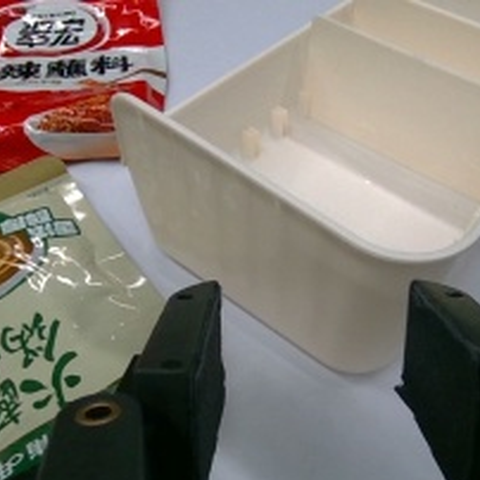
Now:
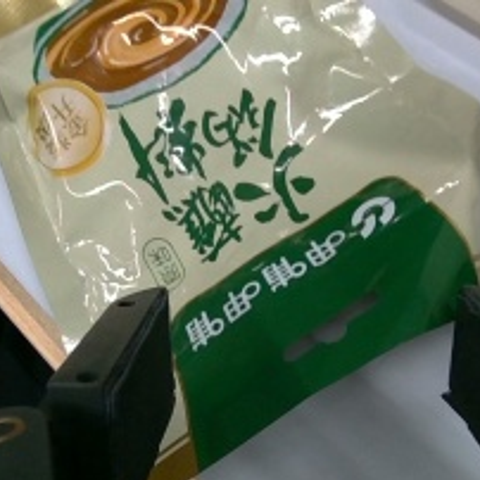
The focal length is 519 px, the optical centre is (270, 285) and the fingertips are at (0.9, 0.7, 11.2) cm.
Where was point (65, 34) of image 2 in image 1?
out of view
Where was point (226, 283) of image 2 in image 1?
out of view
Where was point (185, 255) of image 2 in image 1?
out of view
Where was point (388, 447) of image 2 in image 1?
out of view
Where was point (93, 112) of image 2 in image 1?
out of view
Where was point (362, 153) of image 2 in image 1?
[117, 358]
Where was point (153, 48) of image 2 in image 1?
out of view
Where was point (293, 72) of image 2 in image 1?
[76, 302]
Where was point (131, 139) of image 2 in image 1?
out of view
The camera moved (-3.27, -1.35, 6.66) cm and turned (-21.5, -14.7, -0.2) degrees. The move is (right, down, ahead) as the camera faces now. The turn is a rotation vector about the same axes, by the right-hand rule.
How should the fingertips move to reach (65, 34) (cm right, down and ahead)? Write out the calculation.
In image 1: out of view, so can't triangulate
Depth ~ 16.0 cm
Right of the camera = (x - centre x) * depth / focal length = (65 - 270) * 16.0 / 519 = -6.3 cm
Down from the camera = (y - centre y) * depth / focal length = (34 - 285) * 16.0 / 519 = -7.7 cm
From the fingertips = (right, down, depth) - fingertips = (-6.3, -7.7, 16.0) - (0.9, 0.7, 11.2) = (-7.2, -8.4, 4.8) cm
If I closed now, would that point be between the fingertips? no
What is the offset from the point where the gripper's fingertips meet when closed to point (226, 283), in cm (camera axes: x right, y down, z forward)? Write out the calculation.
In image 1: out of view, so can't triangulate
Depth ~ 14.0 cm
Right of the camera = (x - centre x) * depth / focal length = (226 - 270) * 14.0 / 519 = -1.2 cm
Down from the camera = (y - centre y) * depth / focal length = (283 - 285) * 14.0 / 519 = -0.1 cm
From the fingertips = (right, down, depth) - fingertips = (-1.2, -0.1, 14.0) - (0.9, 0.7, 11.2) = (-2.1, -0.8, 2.8) cm
If I closed now, would that point be between the fingertips? no
